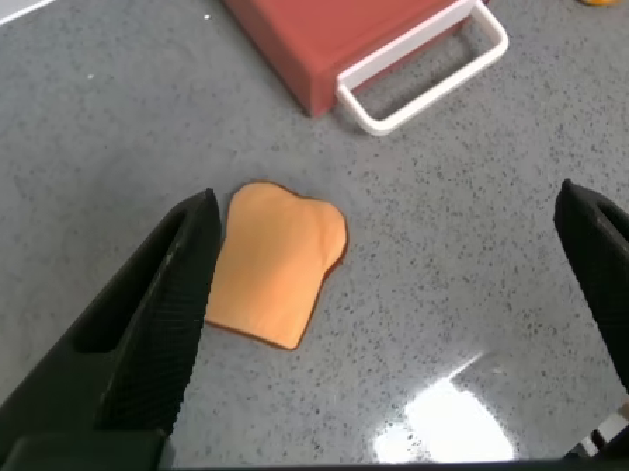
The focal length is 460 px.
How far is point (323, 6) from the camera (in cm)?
33.6
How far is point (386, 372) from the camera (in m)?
0.354
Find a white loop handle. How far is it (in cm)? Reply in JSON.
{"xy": [469, 6], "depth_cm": 37.7}
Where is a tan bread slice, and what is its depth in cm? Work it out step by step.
Pixel: (285, 233)
Edge pixels: (252, 335), (297, 197)
Size in pixels = sqrt((297 - 252)^2 + (335 - 197)^2) = 145 px
Actual size ≈ 10.9 cm
Distance from the camera = focal length * actual size / size in pixels = 460 * 10.9 / 145 = 34.6 cm
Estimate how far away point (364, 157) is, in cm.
38.9
